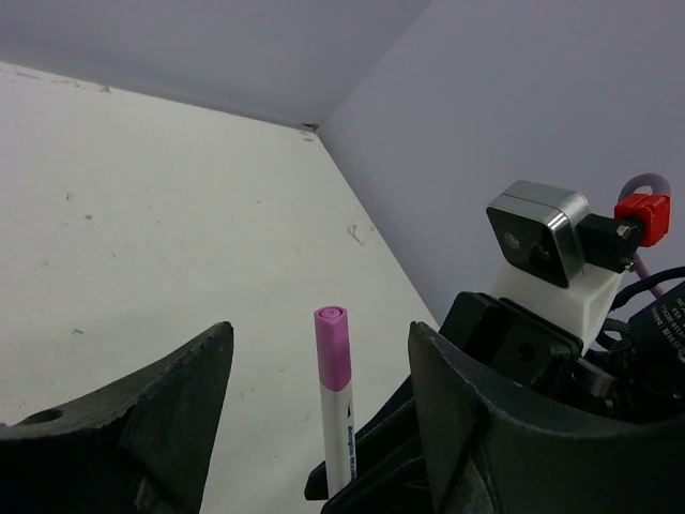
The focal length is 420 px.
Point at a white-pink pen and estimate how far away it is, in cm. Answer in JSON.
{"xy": [332, 329], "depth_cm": 14.8}
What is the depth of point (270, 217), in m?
0.614
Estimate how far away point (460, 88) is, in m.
0.780
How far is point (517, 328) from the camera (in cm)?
18.3
